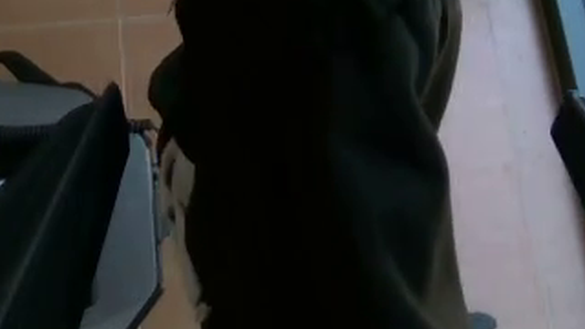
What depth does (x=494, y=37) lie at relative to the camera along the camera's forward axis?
1362 millimetres

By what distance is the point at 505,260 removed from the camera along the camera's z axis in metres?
1.302

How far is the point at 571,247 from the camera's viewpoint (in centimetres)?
131.8

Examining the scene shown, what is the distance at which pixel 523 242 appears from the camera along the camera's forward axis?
1.312 m

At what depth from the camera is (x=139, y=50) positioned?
1.228m

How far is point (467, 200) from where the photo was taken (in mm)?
1316

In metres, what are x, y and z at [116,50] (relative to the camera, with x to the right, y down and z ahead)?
(-0.368, -0.239, 1.225)

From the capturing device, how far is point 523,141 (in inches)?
52.73

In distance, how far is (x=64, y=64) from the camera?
1.211m

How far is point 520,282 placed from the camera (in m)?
1.298
